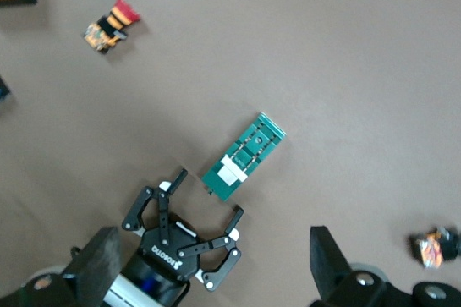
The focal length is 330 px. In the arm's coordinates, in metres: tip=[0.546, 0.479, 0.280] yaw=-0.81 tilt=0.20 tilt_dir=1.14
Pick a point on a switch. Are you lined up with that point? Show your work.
Switch: pixel (244, 155)
Going straight down, the gripper lands at: (241, 178)
Gap right in the image: about 0.002 m
Gap up in the image: about 0.028 m
Image right, in the arm's axes = (cos(yaw), sin(yaw)) = (cos(-0.81), sin(-0.81)) = (0.689, -0.724)
Image up, in the arm's axes = (-sin(yaw), cos(yaw)) = (0.724, 0.689)
Move = gap right * image right + gap up * image up = 0.002 * (0.689, -0.724) + 0.028 * (0.724, 0.689) = (0.022, 0.018) m
Goal = tip + move = (0.546, 0.479) + (0.022, 0.018) = (0.568, 0.497) m
Length of the move = sqrt(0.022^2 + 0.018^2) = 0.028 m
Lined up (within 0.02 m)? 0.028 >= 0.02, so no
